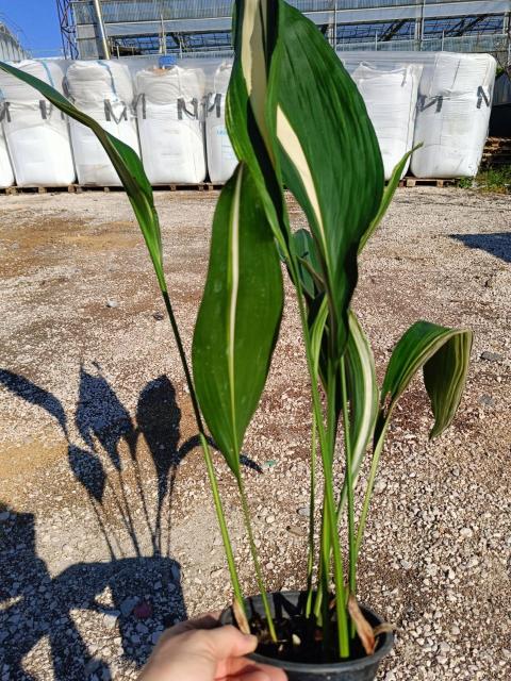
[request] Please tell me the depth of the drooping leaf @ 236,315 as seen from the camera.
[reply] 57.0 cm
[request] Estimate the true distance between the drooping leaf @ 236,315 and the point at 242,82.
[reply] 17.6 cm
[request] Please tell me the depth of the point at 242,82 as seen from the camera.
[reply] 51.8 cm
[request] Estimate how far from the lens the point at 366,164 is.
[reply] 54.9 cm
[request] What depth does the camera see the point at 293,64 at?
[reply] 54.0 cm
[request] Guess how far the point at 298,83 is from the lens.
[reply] 54.3 cm
